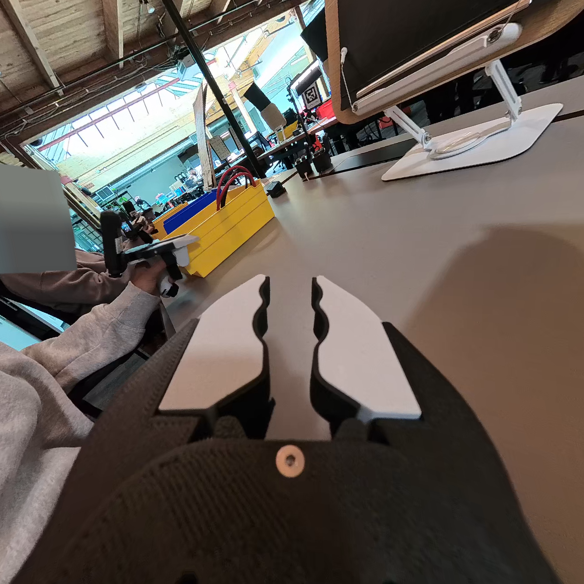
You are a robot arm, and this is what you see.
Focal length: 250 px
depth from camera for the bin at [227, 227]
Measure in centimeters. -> The bin at [227, 227] sits about 59.5 centimeters away.
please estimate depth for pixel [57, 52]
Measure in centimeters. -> It's 394.9 centimeters away.
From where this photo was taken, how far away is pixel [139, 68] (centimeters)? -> Roughly 490.8 centimeters.
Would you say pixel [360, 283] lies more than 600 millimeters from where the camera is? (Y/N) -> N
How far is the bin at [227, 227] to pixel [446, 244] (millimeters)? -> About 473 millimeters, straight-line.
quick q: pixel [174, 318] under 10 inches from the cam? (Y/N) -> N
